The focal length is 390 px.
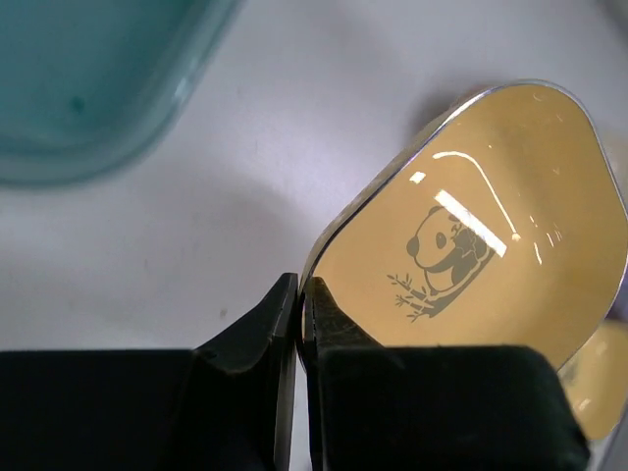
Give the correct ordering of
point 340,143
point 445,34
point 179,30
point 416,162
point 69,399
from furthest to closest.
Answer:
point 445,34 > point 340,143 > point 179,30 > point 416,162 > point 69,399

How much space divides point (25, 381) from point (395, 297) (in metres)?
0.14

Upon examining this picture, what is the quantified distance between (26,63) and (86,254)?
0.417 feet

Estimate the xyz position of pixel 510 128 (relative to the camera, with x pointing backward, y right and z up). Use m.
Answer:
(-0.156, 0.080, 0.046)

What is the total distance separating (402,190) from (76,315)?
0.24 m

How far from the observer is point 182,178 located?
283 millimetres

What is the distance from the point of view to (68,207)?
25.9cm

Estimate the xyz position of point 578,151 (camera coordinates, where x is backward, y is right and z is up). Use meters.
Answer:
(-0.160, 0.110, 0.038)

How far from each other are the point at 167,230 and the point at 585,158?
0.26 metres

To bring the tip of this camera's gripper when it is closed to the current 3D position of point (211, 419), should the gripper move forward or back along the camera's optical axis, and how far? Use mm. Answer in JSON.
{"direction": "back", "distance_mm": 106}

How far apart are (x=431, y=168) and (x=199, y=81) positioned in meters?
0.20

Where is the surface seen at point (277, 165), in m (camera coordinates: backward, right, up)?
(-0.307, -0.032, 0.061)

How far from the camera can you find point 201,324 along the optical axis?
0.981 feet

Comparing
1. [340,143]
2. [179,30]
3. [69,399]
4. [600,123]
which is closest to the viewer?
[69,399]

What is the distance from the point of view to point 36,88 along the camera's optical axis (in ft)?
0.80

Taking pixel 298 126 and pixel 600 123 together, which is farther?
pixel 600 123

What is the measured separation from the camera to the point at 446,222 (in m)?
0.16

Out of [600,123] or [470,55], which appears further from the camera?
[600,123]

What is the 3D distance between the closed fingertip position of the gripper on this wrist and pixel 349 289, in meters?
0.02

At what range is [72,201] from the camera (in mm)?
259

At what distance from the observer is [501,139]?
0.16m

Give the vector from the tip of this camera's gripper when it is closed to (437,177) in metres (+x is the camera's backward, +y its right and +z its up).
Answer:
(-0.006, 0.055, 0.042)

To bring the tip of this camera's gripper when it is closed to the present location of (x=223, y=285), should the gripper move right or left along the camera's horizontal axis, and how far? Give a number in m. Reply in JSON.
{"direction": "left", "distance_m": 0.068}

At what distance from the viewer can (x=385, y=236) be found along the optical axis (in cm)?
15.5

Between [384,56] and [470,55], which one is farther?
[470,55]

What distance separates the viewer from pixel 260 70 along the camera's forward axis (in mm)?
295

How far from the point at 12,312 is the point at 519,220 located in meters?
0.31
